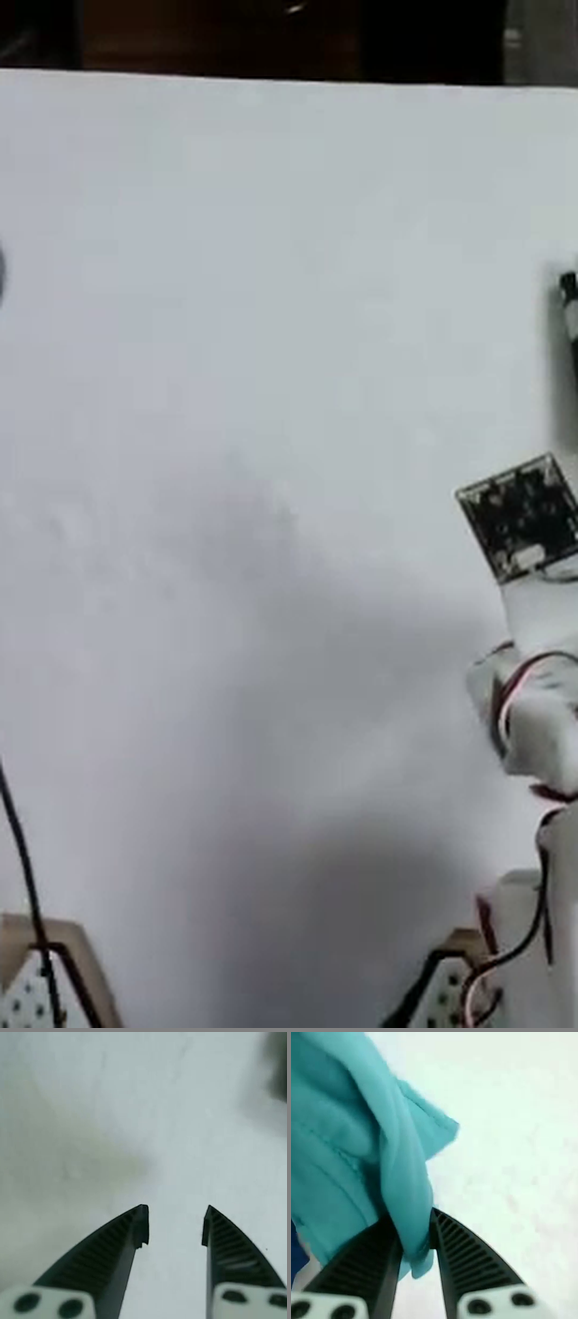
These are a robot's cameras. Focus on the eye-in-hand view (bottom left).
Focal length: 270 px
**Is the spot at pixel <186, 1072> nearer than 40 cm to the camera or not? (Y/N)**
Y.

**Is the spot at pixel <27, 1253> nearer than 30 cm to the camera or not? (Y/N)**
Y.

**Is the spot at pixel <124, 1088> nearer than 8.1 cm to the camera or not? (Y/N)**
N.

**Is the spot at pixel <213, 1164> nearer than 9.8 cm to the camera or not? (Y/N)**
N.

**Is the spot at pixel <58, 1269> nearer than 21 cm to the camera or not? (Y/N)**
Y.

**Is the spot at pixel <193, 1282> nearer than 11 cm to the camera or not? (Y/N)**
N.

